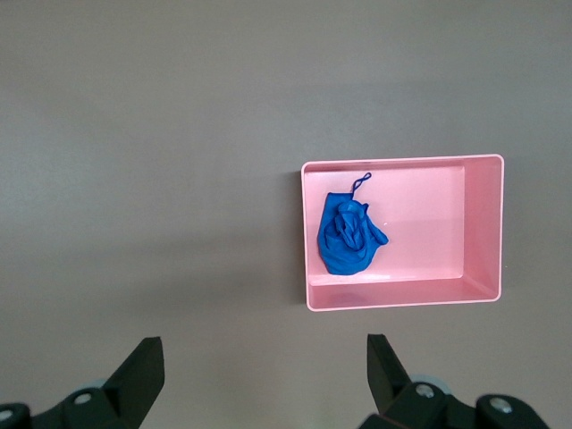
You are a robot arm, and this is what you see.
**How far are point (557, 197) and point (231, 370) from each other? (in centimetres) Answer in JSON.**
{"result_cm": 70.9}

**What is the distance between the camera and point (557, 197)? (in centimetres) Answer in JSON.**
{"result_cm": 64.8}

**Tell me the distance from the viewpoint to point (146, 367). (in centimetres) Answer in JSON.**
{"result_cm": 13.2}

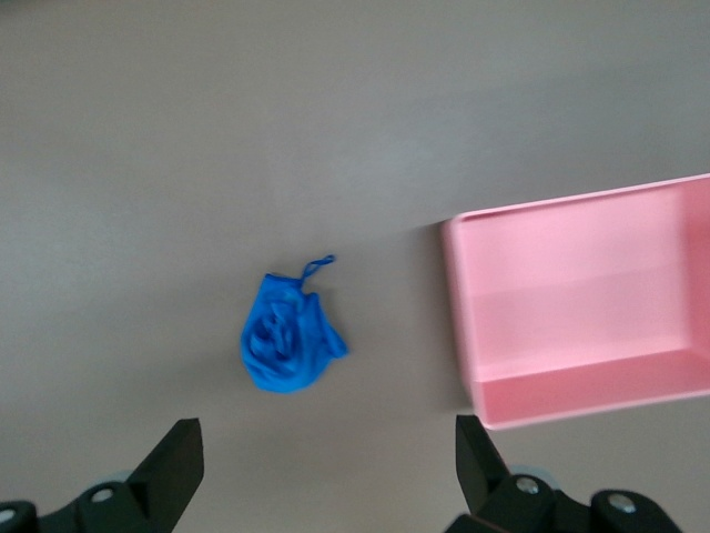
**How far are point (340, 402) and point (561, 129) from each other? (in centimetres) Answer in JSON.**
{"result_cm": 44.7}

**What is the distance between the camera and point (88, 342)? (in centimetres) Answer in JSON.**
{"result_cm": 55.2}

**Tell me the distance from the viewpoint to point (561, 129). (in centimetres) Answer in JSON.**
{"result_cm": 52.4}

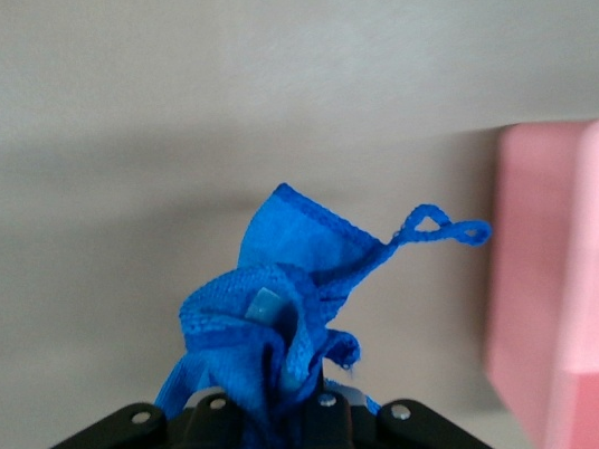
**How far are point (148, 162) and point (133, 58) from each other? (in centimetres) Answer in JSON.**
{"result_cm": 6.7}

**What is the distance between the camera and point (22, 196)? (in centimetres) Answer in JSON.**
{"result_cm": 29.4}

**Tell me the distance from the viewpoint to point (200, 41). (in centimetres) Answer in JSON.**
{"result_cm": 27.5}

